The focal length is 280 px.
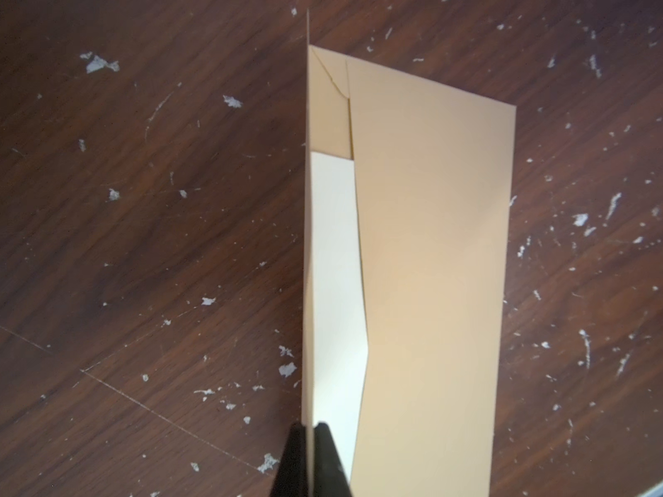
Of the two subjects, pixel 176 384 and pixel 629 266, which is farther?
pixel 629 266

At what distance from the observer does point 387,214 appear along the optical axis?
0.145m

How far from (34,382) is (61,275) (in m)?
0.061

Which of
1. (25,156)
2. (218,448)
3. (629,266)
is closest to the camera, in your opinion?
(25,156)

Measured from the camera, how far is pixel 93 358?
0.452ft

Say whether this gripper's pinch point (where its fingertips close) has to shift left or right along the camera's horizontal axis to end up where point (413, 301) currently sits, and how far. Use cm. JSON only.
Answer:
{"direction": "right", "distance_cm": 5.2}

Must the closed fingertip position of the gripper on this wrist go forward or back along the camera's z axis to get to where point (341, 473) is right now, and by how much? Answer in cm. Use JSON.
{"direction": "back", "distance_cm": 2.5}

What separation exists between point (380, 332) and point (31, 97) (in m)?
0.199

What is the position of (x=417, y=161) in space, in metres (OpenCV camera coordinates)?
(0.042, -0.040, 0.144)

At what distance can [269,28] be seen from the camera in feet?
0.418

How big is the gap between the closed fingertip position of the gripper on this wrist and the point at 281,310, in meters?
0.064

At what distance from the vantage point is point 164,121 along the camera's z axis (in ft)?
0.414

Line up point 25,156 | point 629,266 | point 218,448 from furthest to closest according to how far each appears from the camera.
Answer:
point 629,266
point 218,448
point 25,156

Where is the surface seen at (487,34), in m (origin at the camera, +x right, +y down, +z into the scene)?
(0.073, -0.096, 0.144)

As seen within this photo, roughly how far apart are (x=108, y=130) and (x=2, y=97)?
47 millimetres

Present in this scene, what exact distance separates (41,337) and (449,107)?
239 millimetres

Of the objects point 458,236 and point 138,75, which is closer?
point 138,75

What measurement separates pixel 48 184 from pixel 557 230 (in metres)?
0.266

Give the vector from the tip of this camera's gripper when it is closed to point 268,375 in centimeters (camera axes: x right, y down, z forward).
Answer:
(-2.7, 1.6, 6.2)

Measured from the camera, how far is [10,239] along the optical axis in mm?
123

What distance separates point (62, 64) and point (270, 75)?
9.3 cm

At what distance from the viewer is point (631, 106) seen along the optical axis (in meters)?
0.162

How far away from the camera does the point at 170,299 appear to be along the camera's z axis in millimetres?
140

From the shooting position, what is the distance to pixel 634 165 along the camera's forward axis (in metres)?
0.168

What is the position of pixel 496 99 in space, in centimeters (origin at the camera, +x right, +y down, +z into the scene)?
(8.1, -7.0, 15.0)

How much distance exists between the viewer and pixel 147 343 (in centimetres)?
14.1

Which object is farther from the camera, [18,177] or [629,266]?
[629,266]
